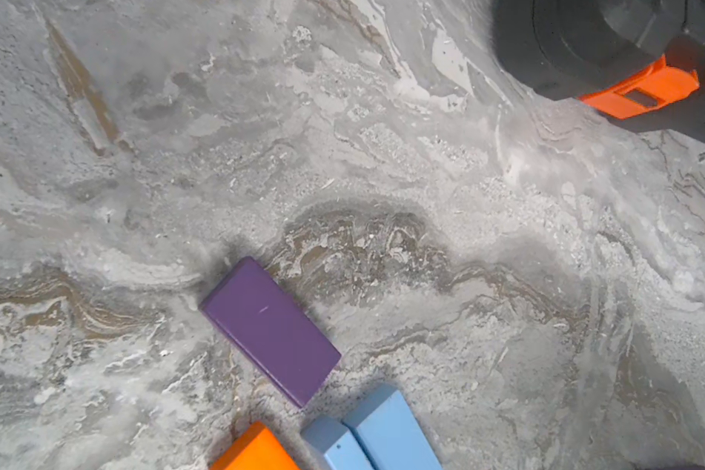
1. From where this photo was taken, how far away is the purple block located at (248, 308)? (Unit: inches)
roughly 8.1 in
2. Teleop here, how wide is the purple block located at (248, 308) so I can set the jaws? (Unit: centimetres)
roughly 2.9 cm
